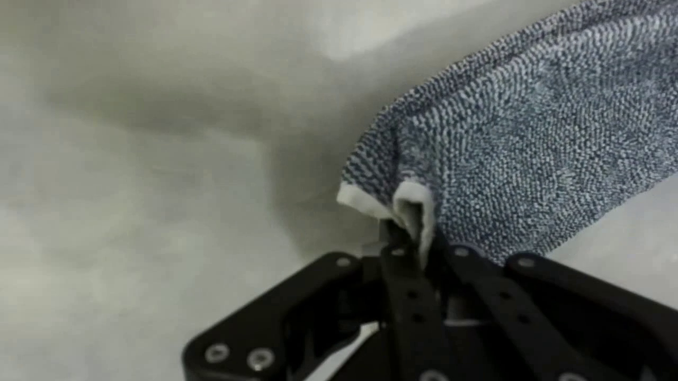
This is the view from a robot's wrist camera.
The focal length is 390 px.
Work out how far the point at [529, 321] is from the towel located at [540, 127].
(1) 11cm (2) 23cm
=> (1) 11cm
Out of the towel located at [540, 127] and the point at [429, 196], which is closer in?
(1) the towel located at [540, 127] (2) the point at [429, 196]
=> (2) the point at [429, 196]
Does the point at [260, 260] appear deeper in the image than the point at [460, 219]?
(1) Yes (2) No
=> (1) Yes
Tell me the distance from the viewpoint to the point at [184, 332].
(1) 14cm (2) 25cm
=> (2) 25cm
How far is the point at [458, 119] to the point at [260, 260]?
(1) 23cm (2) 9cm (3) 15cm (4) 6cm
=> (3) 15cm
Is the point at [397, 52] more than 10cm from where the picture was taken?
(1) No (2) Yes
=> (2) Yes
